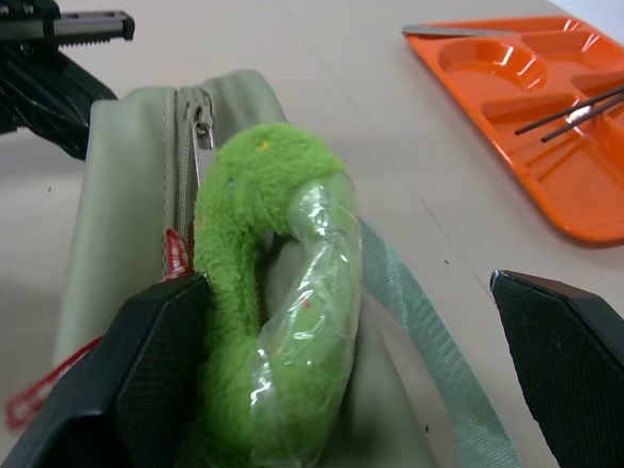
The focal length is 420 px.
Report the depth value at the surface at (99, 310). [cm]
Its depth is about 9.8cm.

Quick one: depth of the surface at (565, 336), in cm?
The camera is 7.2cm from the surface at (565, 336).

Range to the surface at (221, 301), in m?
Somewhere near 0.097m.

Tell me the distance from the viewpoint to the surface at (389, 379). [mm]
Looks like 94mm.

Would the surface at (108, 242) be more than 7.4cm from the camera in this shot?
yes

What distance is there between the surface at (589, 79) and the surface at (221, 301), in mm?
approx 505mm

